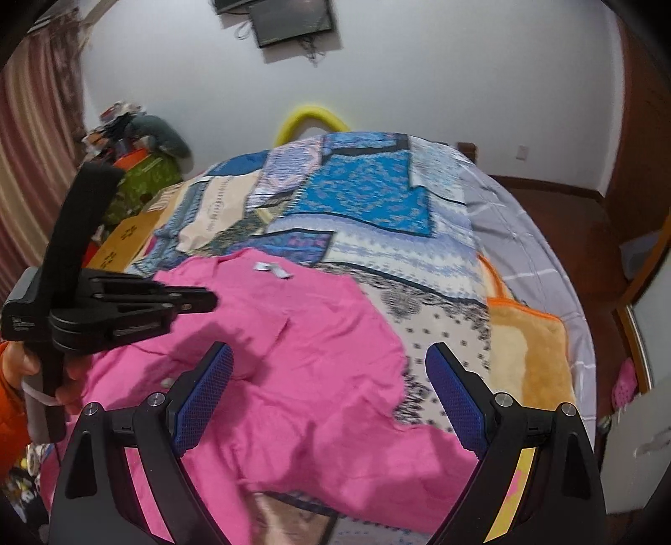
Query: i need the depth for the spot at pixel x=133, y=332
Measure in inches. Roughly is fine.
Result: 4 in
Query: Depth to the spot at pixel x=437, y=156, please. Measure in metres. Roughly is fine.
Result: 0.53 m
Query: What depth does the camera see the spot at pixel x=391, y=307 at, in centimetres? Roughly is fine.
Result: 28 cm
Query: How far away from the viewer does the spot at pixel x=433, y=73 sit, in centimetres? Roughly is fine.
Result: 93 cm
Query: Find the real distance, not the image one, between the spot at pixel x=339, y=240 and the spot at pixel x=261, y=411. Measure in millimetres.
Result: 246 mm
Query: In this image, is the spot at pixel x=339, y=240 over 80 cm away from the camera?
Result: nope
